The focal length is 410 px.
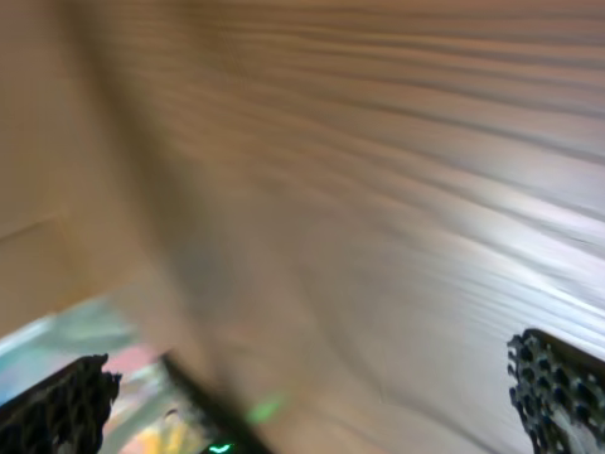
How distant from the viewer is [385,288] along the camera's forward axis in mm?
226

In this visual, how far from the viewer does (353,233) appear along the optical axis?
224 mm

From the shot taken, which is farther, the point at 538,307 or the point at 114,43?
the point at 114,43

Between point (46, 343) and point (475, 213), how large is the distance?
1000 millimetres

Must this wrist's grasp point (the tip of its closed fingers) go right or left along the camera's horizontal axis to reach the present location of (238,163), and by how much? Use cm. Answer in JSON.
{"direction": "left", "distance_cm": 4.1}

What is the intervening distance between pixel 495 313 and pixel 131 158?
1.157ft

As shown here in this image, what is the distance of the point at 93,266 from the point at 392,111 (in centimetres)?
73.5

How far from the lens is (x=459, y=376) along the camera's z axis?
0.215m

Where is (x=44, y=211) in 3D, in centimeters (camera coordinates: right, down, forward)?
(-51.6, -3.2, 80.4)

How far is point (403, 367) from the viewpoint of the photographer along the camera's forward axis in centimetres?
24.5

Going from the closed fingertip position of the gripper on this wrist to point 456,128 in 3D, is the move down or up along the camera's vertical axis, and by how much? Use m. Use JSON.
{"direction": "up", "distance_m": 0.072}

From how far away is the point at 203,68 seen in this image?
25.4 centimetres

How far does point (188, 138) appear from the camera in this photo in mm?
305

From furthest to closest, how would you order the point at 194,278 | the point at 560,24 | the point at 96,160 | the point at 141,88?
the point at 96,160 > the point at 194,278 > the point at 141,88 > the point at 560,24

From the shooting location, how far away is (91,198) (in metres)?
0.570

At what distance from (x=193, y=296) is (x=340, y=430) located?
0.210 m

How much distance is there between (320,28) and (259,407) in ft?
1.333

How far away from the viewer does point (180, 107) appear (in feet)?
0.961

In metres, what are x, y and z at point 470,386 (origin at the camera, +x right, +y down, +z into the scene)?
(0.087, 0.082, 0.212)

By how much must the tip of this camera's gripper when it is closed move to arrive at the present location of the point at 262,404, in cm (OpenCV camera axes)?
(-4.1, 15.8, 34.7)

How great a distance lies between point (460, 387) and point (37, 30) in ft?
1.713

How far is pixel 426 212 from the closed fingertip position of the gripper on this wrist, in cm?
11.4

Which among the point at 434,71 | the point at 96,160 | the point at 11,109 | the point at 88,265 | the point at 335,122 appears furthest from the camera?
the point at 88,265

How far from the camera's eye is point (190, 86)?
0.895 ft

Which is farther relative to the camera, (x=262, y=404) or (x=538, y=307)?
(x=262, y=404)

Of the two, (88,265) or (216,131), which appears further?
(88,265)

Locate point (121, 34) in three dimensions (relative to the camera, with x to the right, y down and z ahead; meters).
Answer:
(-0.139, -0.148, 0.308)
